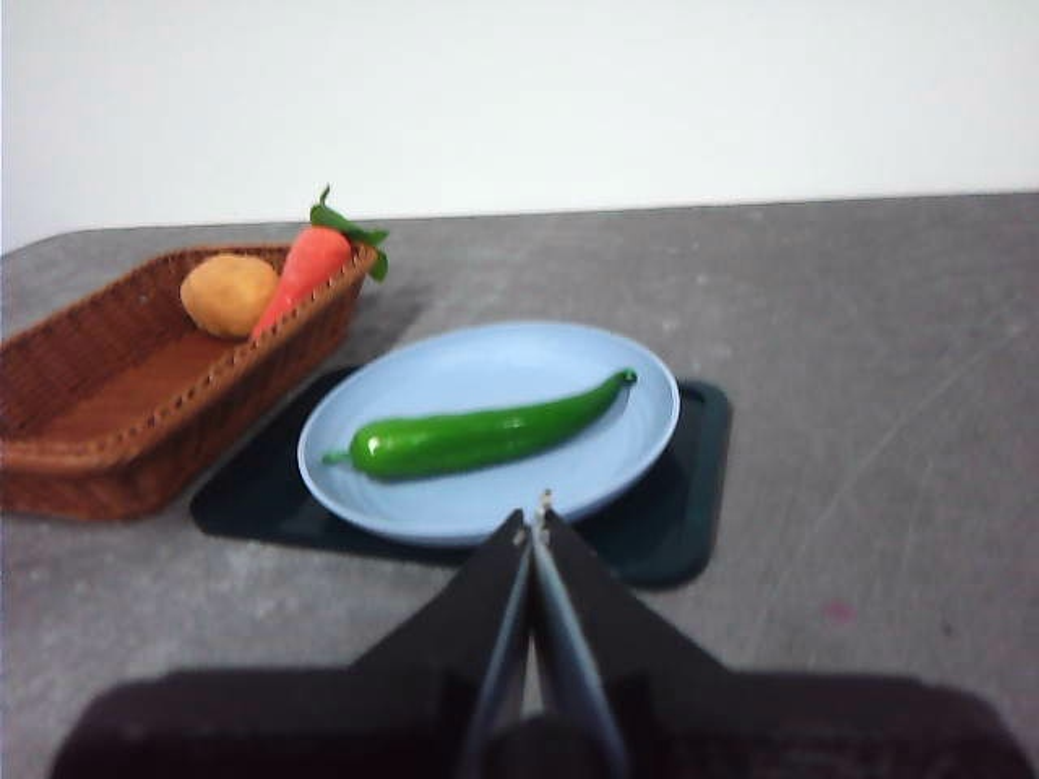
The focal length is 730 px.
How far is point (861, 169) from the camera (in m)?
0.675
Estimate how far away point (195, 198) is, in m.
0.873
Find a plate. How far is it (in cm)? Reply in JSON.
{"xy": [473, 365], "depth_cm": 45.6}
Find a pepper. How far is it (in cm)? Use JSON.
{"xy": [489, 432], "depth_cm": 36.8}
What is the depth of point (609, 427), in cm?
39.0
